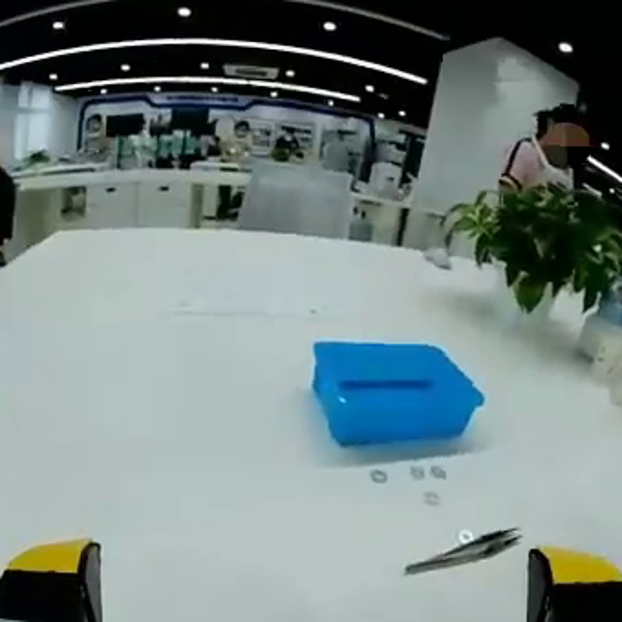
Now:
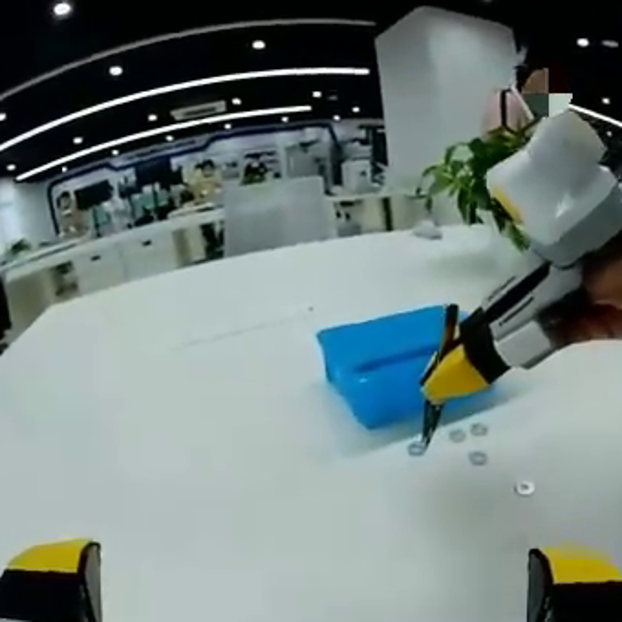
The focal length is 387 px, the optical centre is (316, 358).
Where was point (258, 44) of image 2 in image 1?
[329, 26]
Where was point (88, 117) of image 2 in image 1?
[143, 49]
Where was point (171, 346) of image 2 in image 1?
[171, 310]
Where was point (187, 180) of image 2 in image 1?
[219, 135]
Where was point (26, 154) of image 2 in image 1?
[71, 68]
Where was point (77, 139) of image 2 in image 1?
[125, 67]
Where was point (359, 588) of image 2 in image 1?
[305, 588]
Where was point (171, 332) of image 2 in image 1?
[173, 294]
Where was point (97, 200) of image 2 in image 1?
[127, 131]
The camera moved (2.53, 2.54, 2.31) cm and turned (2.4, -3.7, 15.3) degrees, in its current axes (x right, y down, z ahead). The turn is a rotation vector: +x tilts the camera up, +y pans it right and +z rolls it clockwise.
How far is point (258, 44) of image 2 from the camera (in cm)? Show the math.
Same point in image 1: (329, 26)
Lens distortion: too large to triangulate
Estimated depth ≈ 292.9 cm
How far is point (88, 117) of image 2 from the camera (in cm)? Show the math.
Same point in image 1: (143, 49)
Lens distortion: too large to triangulate
Estimated depth ≈ 369.7 cm
